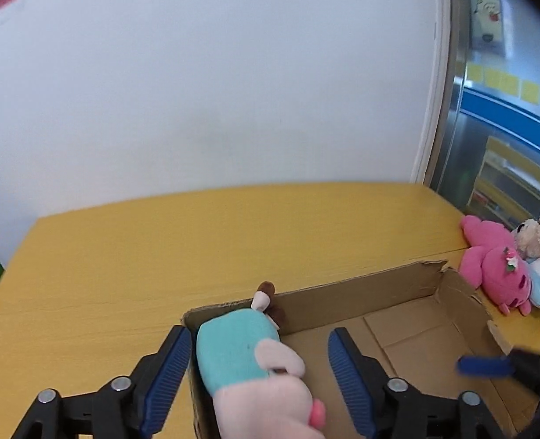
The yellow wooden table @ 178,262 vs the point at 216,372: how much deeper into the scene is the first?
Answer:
25.9 cm
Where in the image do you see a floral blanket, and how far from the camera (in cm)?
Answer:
not found
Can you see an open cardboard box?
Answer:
yes
